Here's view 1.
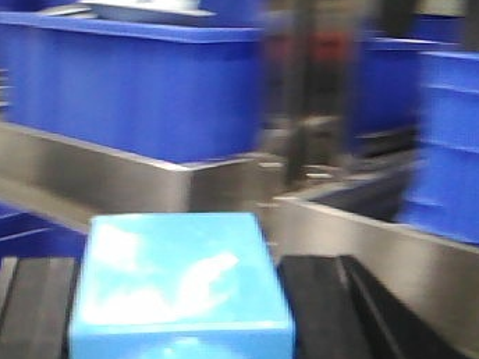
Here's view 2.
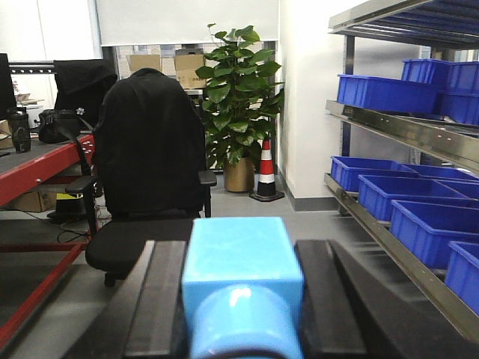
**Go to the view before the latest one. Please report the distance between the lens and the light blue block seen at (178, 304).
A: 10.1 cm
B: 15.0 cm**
A

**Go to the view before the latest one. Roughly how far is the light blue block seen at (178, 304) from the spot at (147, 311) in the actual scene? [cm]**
0.5 cm

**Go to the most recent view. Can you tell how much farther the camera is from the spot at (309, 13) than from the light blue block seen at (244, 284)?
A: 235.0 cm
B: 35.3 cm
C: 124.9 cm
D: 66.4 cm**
A

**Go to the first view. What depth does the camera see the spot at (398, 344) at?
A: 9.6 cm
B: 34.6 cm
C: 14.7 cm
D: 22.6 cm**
A

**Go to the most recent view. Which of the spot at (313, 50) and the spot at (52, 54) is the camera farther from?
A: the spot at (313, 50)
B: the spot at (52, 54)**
B

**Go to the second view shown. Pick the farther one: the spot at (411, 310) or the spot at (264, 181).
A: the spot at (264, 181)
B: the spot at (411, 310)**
A

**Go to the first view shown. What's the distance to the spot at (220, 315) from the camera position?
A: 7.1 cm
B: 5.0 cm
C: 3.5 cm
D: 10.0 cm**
D

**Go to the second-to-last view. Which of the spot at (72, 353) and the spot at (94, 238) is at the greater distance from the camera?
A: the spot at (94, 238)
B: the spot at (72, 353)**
A

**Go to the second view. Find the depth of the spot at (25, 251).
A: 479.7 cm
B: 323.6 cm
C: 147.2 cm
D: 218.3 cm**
D

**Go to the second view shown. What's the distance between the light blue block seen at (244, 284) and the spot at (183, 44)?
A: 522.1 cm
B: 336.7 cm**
B

